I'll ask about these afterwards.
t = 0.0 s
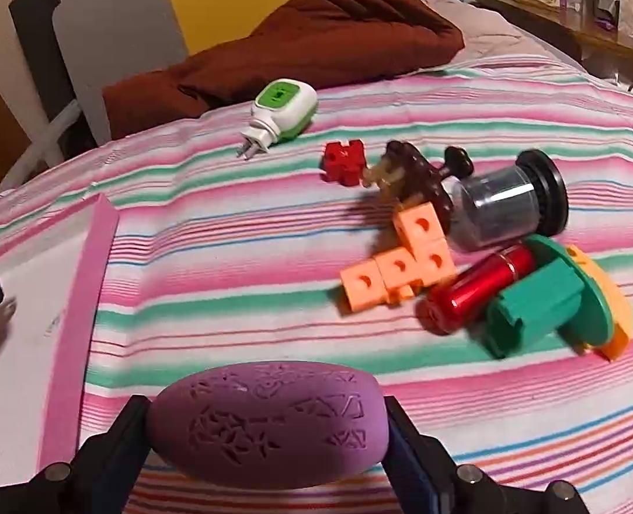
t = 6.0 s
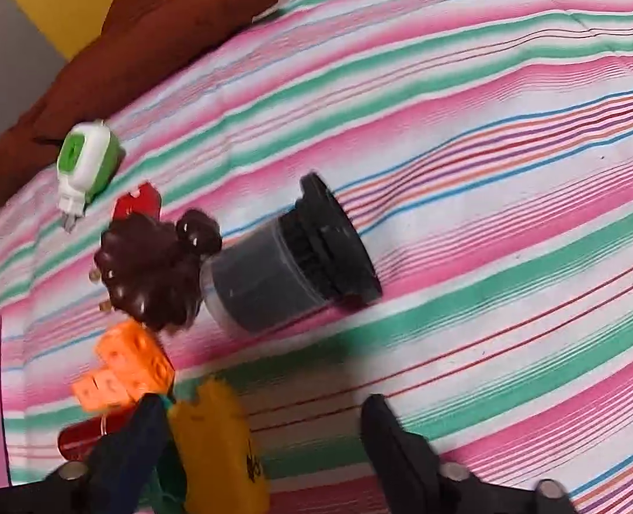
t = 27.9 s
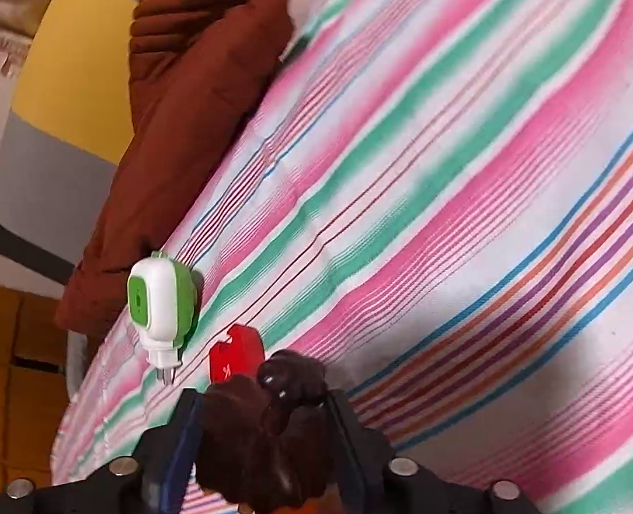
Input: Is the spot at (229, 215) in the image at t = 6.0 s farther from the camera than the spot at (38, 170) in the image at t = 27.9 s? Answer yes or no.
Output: No.
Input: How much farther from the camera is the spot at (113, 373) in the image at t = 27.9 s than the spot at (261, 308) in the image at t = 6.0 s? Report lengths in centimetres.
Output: 21.1 centimetres.
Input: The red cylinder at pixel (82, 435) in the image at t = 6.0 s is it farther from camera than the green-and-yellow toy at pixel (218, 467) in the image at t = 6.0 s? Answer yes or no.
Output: Yes.
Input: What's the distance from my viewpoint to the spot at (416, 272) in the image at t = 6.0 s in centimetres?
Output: Around 16.0 centimetres.
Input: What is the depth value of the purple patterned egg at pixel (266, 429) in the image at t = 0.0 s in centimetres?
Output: Around 8.8 centimetres.
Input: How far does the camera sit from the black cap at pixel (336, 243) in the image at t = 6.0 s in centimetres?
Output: Around 13.2 centimetres.
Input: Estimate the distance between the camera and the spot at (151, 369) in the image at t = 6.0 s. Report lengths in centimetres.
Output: Around 15.2 centimetres.
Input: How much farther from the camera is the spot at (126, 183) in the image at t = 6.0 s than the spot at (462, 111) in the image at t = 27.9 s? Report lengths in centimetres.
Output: 11.1 centimetres.
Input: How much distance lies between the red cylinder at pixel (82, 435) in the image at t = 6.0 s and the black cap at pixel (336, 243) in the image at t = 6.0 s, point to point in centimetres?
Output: Around 16.3 centimetres.
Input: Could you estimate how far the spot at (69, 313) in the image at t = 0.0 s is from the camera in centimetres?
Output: Around 18.3 centimetres.
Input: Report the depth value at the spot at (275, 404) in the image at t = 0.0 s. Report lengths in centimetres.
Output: Around 9.5 centimetres.
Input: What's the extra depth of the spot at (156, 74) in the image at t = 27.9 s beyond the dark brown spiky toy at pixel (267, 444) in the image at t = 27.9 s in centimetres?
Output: Around 28.5 centimetres.
